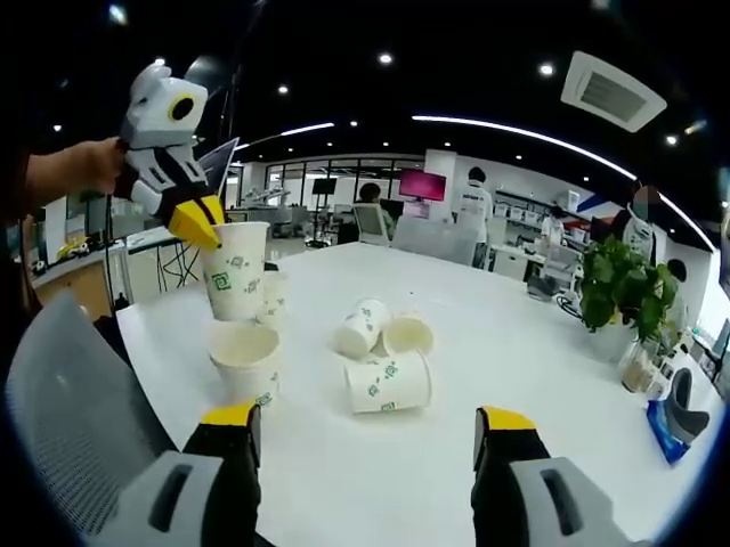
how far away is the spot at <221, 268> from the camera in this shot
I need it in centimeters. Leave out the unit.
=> 17.3
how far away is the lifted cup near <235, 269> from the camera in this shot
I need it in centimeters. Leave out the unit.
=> 17.8
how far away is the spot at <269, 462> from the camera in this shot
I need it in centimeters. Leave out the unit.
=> 17.3
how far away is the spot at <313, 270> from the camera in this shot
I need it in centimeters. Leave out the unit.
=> 74.8
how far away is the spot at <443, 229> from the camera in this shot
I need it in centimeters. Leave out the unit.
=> 117.7
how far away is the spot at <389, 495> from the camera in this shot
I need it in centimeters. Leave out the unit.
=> 15.6
